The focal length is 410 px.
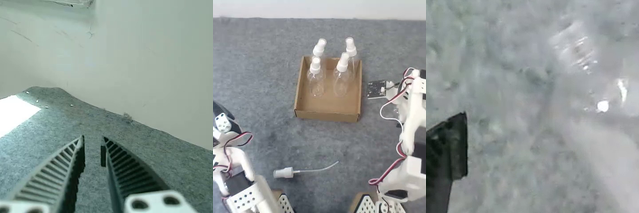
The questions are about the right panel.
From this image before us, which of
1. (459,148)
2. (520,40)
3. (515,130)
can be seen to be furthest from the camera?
(515,130)

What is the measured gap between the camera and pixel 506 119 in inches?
7.31

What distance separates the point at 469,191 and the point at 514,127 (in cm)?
4.5

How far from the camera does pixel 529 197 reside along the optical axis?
0.209 meters

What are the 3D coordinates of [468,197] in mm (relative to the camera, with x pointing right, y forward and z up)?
(-33, 210, -46)

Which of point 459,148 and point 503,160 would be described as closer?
point 459,148

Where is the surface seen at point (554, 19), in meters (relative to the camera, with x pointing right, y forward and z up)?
(0.009, 0.161, 0.035)

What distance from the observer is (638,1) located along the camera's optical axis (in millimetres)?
157

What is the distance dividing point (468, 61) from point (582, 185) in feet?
0.274

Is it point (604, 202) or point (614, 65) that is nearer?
point (614, 65)

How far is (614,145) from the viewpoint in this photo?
0.628 ft

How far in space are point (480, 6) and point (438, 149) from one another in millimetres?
67

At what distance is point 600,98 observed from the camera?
0.587 feet

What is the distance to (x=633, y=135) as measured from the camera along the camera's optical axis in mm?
188

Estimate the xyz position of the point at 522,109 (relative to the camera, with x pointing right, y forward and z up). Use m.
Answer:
(-0.005, 0.183, -0.001)

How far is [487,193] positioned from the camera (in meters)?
0.208

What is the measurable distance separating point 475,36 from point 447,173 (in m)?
0.069

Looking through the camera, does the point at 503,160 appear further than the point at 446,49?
Yes

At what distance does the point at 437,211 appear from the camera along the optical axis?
0.102 m

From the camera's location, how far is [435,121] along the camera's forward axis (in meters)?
0.187

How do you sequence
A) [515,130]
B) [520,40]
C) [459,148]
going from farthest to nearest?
[515,130]
[520,40]
[459,148]

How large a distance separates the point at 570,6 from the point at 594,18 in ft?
0.035

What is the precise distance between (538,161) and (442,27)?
78mm
